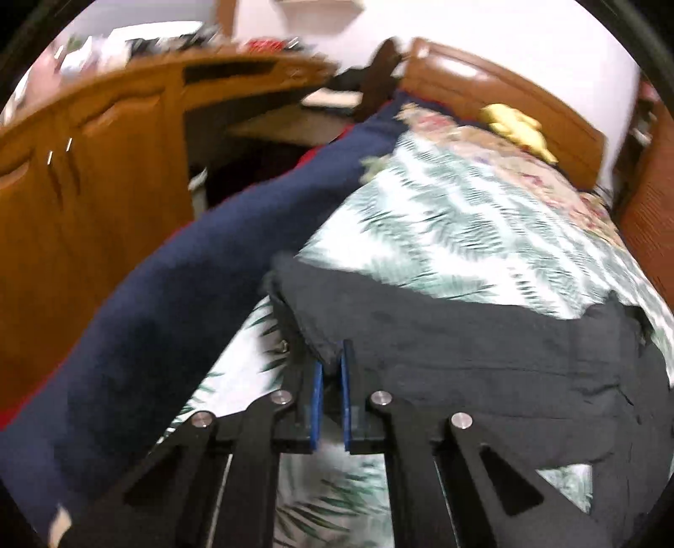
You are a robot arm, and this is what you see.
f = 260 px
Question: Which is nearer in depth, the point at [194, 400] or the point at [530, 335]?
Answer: point at [194, 400]

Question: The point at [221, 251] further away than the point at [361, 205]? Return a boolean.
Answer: false

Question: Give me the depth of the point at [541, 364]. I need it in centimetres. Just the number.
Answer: 16.0

